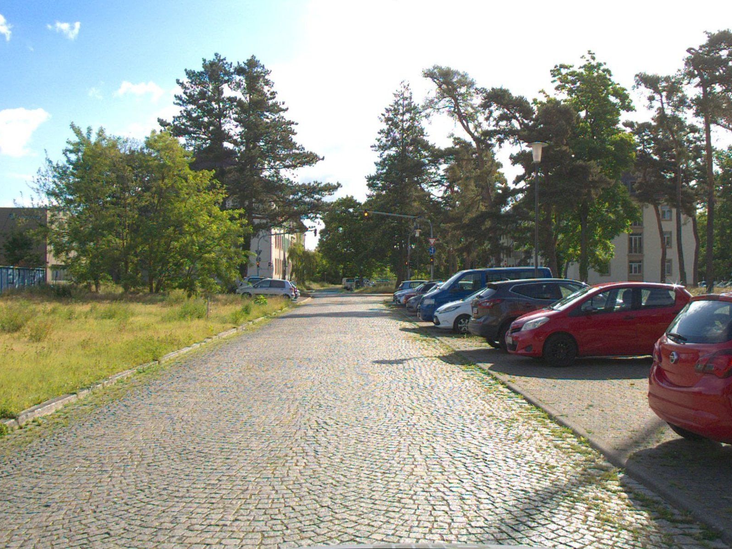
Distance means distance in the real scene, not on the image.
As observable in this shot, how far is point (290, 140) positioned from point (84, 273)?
26466mm

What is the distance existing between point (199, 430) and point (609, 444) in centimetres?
416

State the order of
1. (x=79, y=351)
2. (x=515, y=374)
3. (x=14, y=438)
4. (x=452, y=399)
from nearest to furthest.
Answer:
(x=14, y=438) → (x=452, y=399) → (x=515, y=374) → (x=79, y=351)

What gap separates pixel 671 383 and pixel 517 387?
166 inches

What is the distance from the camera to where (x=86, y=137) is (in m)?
46.0

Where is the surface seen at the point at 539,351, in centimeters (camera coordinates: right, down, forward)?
(320, 134, 1352)

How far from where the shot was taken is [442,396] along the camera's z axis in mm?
9824

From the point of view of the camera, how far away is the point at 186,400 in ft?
32.2

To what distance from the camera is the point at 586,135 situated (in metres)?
60.4

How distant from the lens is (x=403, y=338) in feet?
67.0

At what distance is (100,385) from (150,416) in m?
2.76

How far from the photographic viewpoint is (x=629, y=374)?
12.3 meters

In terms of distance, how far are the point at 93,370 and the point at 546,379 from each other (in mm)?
7252

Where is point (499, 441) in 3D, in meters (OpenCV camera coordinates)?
(1.33, 1.58, 7.32)

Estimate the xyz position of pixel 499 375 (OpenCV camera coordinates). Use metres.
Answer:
(2.25, 1.62, 12.34)

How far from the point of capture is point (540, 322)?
13651 mm

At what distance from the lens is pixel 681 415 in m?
6.54

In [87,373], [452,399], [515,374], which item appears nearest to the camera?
[452,399]

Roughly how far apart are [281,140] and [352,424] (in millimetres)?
61868

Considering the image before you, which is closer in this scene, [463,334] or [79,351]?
[79,351]

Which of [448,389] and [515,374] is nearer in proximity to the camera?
[448,389]

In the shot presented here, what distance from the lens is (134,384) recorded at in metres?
11.8

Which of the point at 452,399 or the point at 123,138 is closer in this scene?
the point at 452,399
